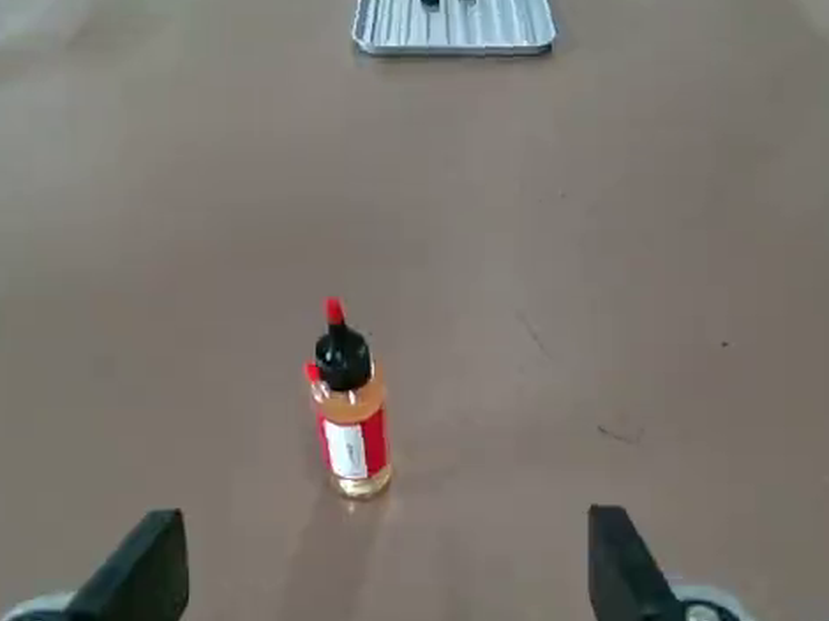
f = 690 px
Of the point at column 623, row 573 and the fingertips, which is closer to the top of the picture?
The fingertips

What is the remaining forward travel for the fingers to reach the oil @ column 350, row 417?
~5.3 inches

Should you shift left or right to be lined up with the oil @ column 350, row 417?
Left

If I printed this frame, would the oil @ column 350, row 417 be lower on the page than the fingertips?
No

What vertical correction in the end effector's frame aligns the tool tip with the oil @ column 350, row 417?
0.9 inches down

